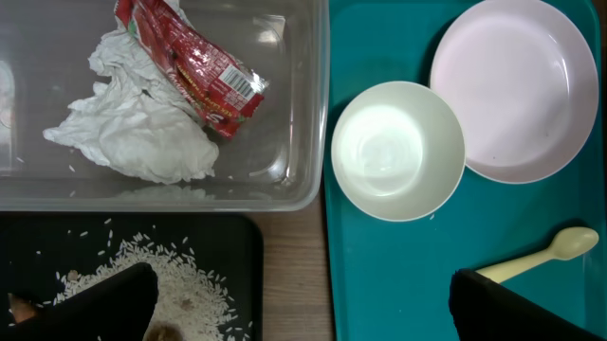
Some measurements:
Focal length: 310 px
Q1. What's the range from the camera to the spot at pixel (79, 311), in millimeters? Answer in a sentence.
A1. The spot at pixel (79, 311) is at a depth of 64 millimeters.

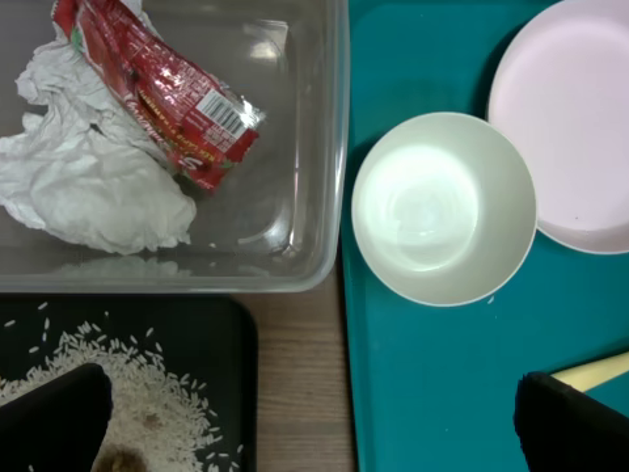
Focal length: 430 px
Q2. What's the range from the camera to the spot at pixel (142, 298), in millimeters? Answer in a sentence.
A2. The spot at pixel (142, 298) is at a depth of 285 millimeters.

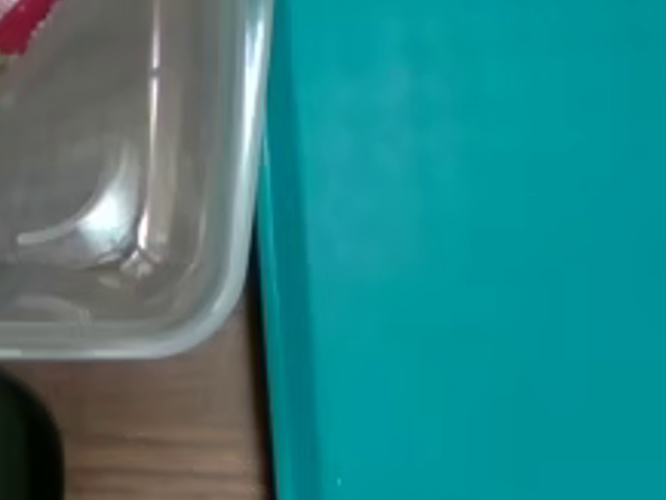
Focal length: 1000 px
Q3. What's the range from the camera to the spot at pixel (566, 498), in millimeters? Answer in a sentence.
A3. The spot at pixel (566, 498) is at a depth of 330 millimeters.

